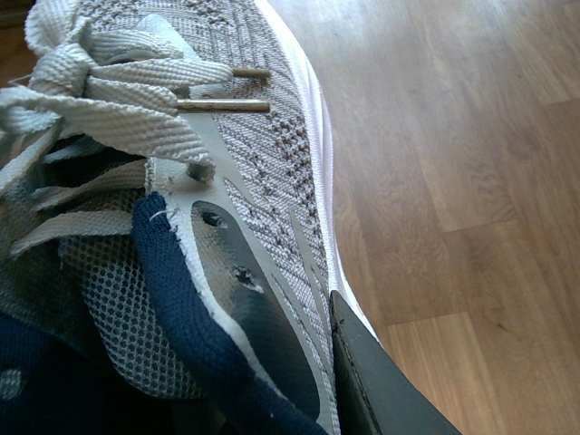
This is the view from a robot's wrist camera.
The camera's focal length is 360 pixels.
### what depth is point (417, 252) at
52.3 cm

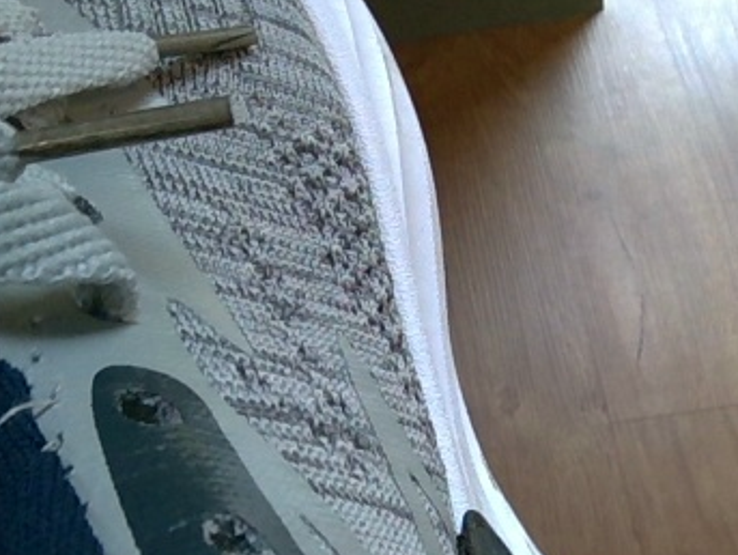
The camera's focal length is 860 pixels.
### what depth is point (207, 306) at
8.1 cm

